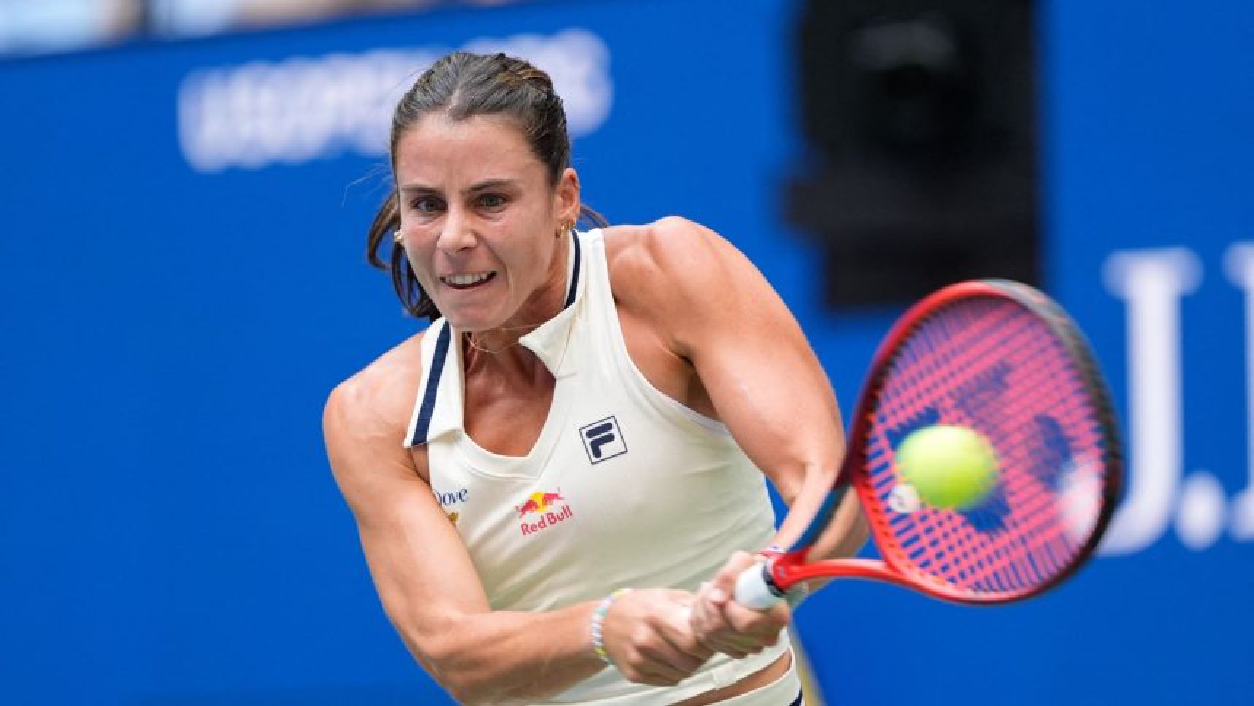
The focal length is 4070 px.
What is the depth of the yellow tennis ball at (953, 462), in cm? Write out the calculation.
Edge pixels: (896, 467), (999, 467)
Real size ≈ 12.7 cm
Size in the image = 999 − 896 = 103 px
Depth = focal length × real size / size in the image = 4070 × 12.7 / 103 = 501.8 cm
